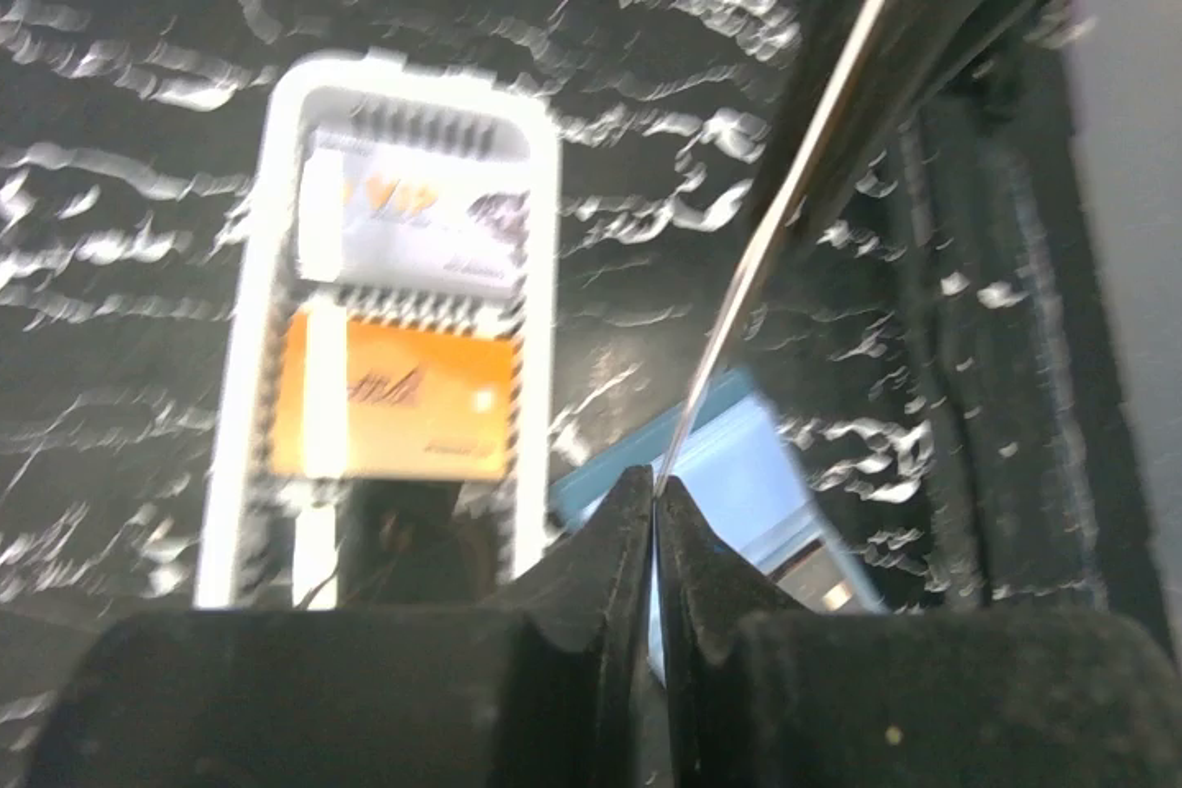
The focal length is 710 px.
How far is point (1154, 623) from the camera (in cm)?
40.0
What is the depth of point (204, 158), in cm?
28.7
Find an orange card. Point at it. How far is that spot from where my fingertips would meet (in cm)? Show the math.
Where the fingertips would meet: at (650, 485), depth ≈ 14.9 cm
Orange card: at (391, 411), depth ≈ 27.4 cm
Ahead = object depth - fingertip depth = 27.4 - 14.9 = 12.5 cm
Right of the fingertips ≈ -10.2 cm
Down from the fingertips ≈ -1.4 cm
Straight-line distance = √(ahead² + right² + down²) = √(12.5² + (-10.2)² + (-1.4)²) = 16.2 cm
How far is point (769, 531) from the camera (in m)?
0.32
